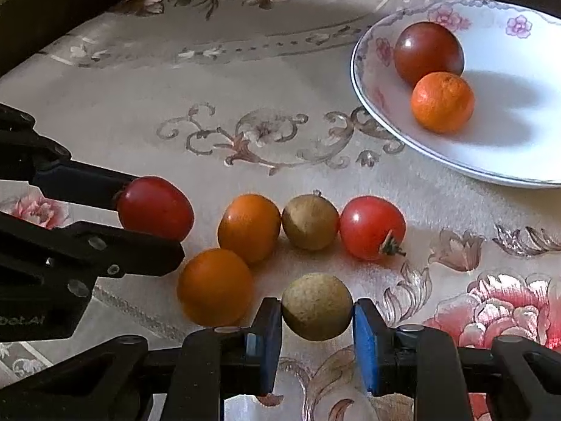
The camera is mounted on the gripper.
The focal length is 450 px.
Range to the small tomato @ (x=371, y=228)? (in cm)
About 19.5 cm from the camera.
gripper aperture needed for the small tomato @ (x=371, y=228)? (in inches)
1.2 in, roughly.
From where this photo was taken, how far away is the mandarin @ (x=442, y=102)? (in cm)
I'd estimate 23.0 cm.
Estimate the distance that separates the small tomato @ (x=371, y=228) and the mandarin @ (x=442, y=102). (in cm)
approx 8.5 cm
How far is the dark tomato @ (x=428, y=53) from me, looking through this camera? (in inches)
Roughly 9.7 in.
